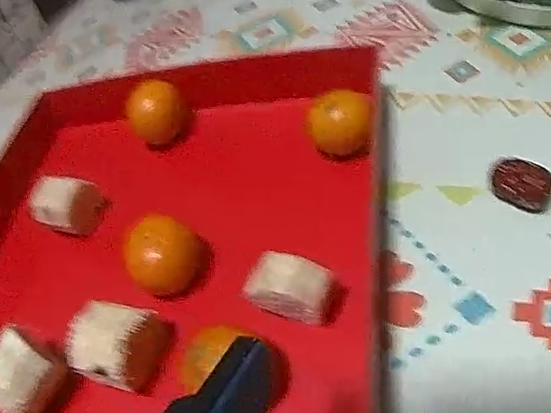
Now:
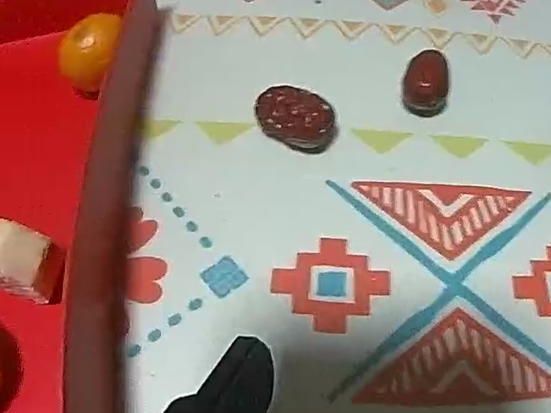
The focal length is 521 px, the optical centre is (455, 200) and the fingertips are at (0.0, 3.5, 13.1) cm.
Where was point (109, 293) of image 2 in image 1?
[377, 318]
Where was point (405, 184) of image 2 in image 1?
out of view
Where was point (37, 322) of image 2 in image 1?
[311, 340]
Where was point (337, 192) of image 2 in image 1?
out of view
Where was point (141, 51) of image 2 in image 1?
[380, 123]
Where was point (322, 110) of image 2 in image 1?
[548, 179]
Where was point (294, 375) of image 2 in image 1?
[534, 382]
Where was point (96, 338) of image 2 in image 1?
[373, 352]
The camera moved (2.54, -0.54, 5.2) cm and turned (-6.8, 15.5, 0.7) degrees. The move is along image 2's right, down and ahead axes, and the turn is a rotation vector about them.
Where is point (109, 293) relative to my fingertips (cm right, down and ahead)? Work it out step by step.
Match in image 1: (377, 318)
Lens distortion: too large to triangulate
Estimated depth ≈ 13.1 cm
Right of the camera ≈ -10.5 cm
Down from the camera ≈ 2.8 cm
From the fingertips = (right, down, depth) - fingertips = (-10.5, 2.8, 13.1) - (0.0, 3.5, 13.1) = (-10.5, -0.7, 0.0) cm
Between the fingers? no
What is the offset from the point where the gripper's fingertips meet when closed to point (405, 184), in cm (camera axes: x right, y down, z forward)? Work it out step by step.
Match in image 1: out of view, so can't triangulate
Estimated depth ≈ 19.0 cm
Right of the camera = (x - centre x) × depth / focal length = (405 - 455) × 19.0 / 521 = -1.8 cm
Down from the camera = (y - centre y) × depth / focal length = (184 - 200) × 19.0 / 521 = -0.6 cm
From the fingertips = (right, down, depth) - fingertips = (-1.8, -0.6, 19.0) - (0.0, 3.5, 13.1) = (-1.8, -4.1, 5.9) cm
Between the fingers? no
